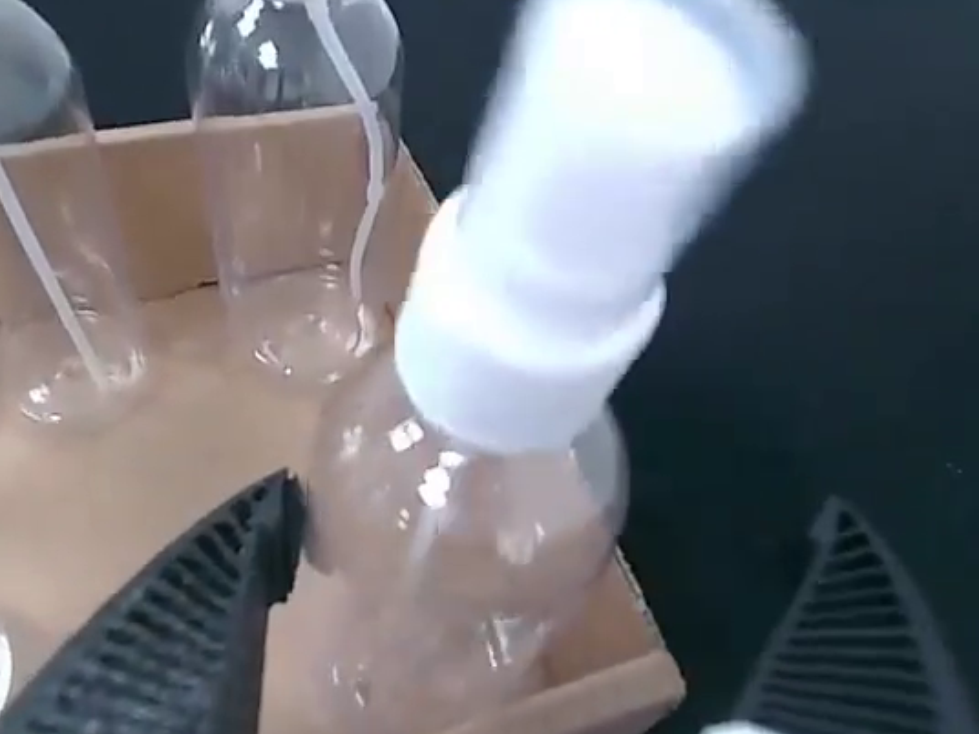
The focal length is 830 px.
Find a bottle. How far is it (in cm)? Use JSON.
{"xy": [296, 33], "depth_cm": 14.9}
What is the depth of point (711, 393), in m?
0.229
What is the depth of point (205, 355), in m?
0.224
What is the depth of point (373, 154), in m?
0.175
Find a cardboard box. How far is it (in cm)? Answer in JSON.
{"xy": [50, 517], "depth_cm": 19.5}
